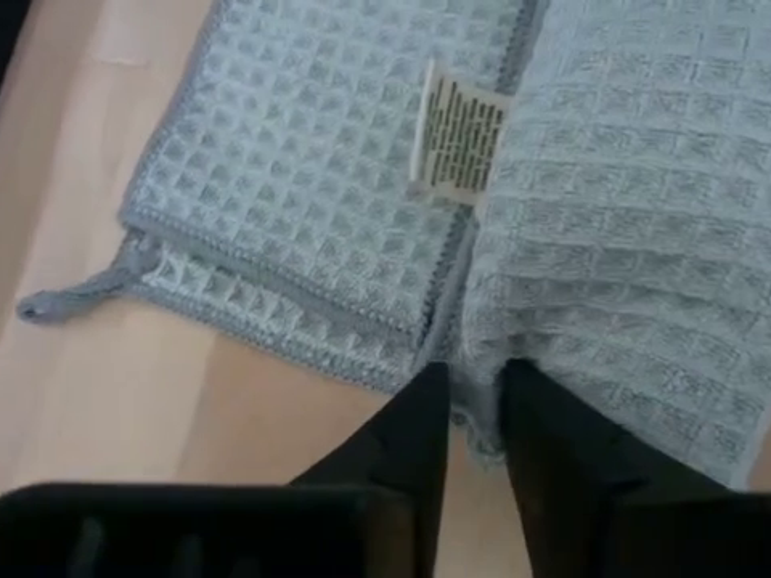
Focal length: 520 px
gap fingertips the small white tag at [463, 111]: 6 centimetres
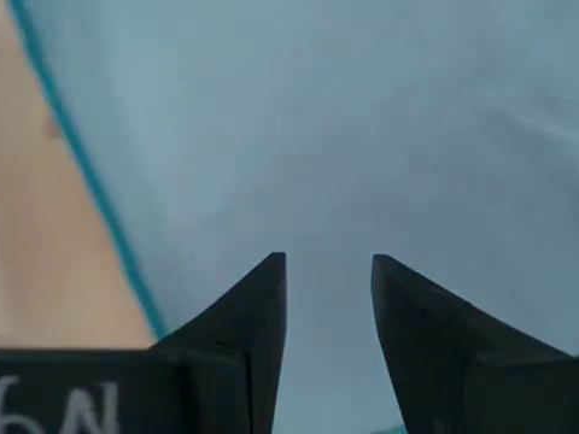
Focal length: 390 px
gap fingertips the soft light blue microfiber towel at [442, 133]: 6 centimetres
